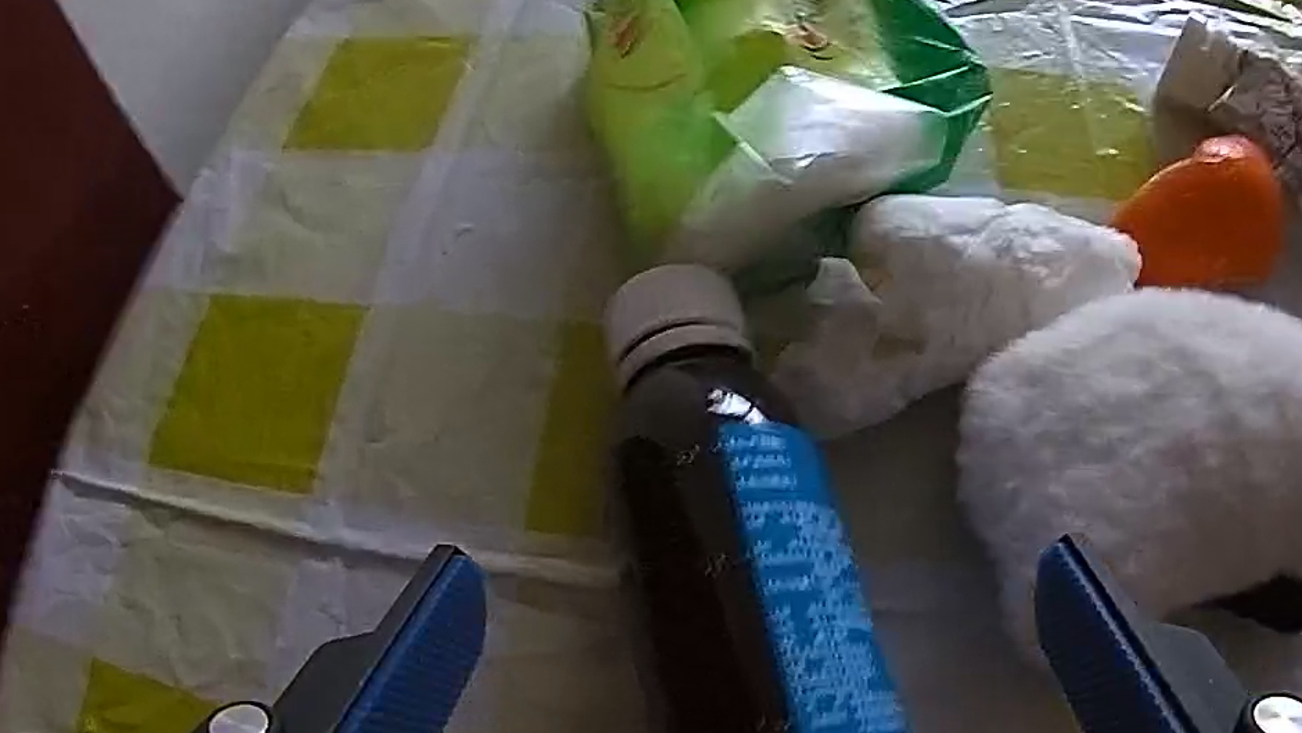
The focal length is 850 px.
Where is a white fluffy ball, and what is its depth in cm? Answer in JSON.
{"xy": [1179, 446], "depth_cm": 14.4}
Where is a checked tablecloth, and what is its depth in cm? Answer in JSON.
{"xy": [277, 355], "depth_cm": 19.9}
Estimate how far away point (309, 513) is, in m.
0.177
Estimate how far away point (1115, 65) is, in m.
0.270
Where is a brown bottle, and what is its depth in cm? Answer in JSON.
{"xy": [745, 557], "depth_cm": 13.3}
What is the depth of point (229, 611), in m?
0.163
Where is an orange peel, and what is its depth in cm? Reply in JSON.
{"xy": [1200, 215], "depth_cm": 19.7}
